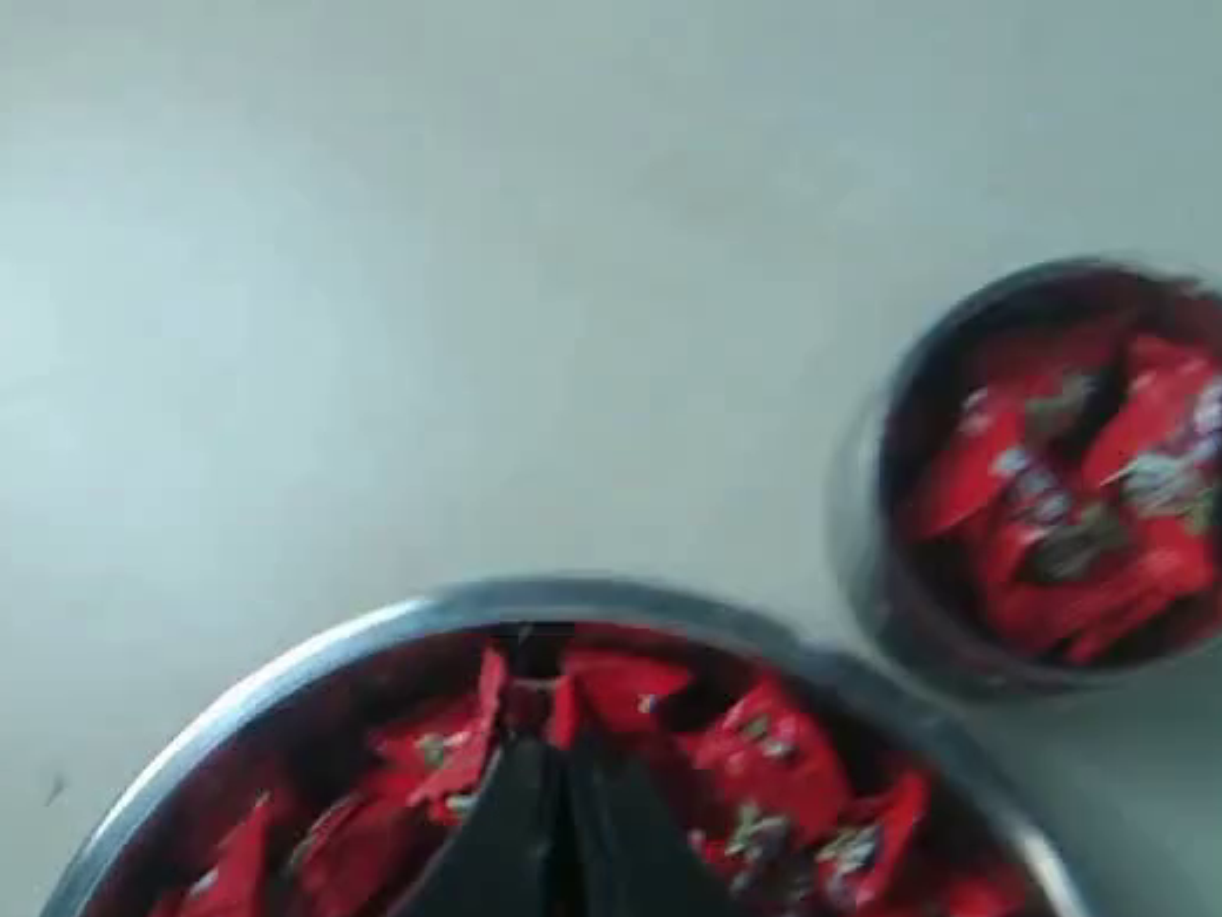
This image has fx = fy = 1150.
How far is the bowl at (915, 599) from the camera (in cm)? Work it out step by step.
Actual span: about 6.5 cm
Opposite edges: (1012, 275), (1136, 672)
Apparent span = sqrt((1136 - 1012)^2 + (672 - 275)^2) = 416 px
Depth = focal length * actual span / apparent span = 1150 * 6.5 / 416 = 18.0 cm
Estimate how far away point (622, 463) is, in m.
0.27
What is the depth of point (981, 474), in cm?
19.3
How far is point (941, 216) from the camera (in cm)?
26.7
